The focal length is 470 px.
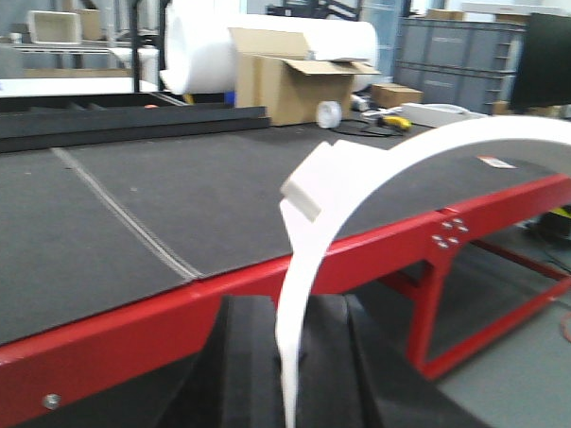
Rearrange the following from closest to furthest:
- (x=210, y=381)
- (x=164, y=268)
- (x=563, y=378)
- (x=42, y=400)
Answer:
(x=210, y=381), (x=42, y=400), (x=164, y=268), (x=563, y=378)

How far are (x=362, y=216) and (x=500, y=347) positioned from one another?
3.940ft

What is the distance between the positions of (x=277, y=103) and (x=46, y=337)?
4.328 feet

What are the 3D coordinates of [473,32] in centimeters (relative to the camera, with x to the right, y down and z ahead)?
(86.6, -83.9, 217.0)

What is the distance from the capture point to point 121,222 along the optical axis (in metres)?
0.947

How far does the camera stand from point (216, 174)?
4.081 ft

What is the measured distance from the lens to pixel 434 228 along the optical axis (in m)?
1.027

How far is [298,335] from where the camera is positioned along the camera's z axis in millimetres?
110

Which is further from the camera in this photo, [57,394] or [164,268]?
[164,268]

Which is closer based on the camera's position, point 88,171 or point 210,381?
point 210,381

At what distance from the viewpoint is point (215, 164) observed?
132.2 cm

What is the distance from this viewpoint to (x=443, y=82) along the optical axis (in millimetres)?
2336

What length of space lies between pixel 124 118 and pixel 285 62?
23.38 inches

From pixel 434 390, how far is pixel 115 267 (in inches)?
30.14

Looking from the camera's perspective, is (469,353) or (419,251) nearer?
(419,251)

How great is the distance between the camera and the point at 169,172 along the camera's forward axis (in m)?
1.234

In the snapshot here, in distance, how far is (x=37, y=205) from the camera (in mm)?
1008

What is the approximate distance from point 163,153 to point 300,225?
1.222 m

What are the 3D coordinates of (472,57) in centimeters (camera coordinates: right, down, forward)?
(87.3, -73.5, 219.9)

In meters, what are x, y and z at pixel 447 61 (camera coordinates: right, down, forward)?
(0.792, -0.745, 2.297)

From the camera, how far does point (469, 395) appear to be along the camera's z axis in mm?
1615

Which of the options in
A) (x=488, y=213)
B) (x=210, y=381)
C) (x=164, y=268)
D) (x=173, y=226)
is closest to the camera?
(x=210, y=381)

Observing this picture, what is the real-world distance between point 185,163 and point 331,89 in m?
0.854
